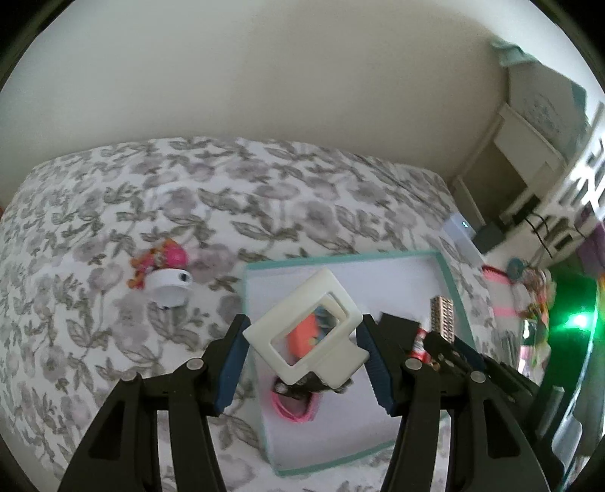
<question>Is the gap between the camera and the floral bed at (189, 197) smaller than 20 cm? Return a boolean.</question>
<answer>false</answer>
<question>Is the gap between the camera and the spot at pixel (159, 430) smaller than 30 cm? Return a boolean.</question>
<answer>true</answer>
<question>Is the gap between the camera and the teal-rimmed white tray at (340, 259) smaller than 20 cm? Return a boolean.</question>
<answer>false</answer>
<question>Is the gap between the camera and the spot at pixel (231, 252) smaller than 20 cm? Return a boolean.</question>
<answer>false</answer>
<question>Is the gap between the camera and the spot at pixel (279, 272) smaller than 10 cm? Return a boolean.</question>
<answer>false</answer>
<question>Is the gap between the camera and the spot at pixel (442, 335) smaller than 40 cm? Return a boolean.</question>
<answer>true</answer>
